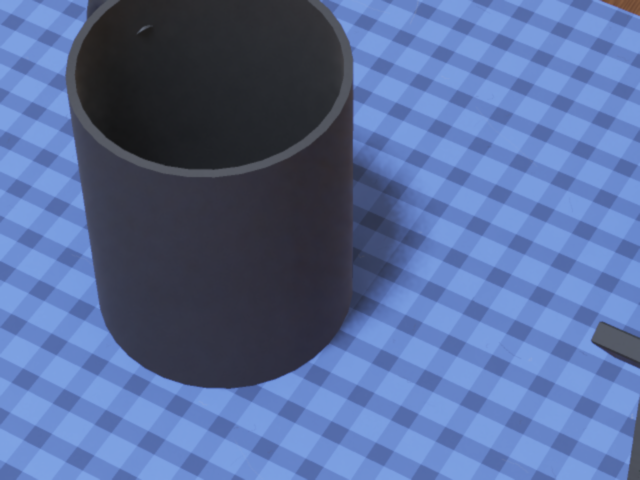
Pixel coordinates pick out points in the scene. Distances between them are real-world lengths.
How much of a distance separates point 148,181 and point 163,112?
97 mm

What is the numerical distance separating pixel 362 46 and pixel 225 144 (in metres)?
0.09

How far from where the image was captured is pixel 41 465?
72.0cm

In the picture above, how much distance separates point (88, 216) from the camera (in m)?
0.71

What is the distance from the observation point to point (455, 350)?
74.7cm

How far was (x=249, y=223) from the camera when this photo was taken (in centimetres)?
67.0

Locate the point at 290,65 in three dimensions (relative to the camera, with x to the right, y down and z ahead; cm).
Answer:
(-1.0, -5.9, 72.8)

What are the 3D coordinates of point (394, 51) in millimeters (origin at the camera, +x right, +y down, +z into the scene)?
(29, -74, 837)

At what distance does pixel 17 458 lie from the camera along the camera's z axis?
72.1 centimetres

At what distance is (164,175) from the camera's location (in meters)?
0.65

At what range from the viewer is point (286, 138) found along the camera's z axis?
760 millimetres

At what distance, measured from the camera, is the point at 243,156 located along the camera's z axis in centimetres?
77.6

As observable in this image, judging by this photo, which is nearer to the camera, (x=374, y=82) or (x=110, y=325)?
(x=110, y=325)

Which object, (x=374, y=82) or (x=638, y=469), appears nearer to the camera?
(x=638, y=469)

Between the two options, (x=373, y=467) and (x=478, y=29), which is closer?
(x=373, y=467)

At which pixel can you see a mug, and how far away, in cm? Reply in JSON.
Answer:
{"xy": [226, 235], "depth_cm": 67.2}

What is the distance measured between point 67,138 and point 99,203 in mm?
128

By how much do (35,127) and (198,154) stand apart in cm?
7.6
